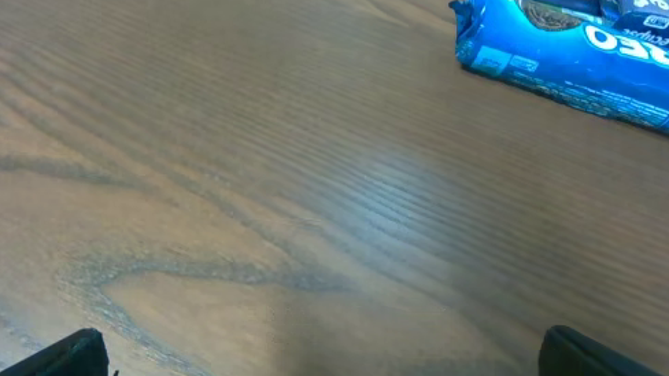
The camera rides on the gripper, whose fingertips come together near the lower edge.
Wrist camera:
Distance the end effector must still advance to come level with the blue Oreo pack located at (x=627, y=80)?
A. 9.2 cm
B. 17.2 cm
B.
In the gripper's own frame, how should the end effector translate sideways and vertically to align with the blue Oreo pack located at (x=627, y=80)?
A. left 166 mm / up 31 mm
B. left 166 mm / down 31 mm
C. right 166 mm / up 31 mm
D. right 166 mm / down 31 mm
C.
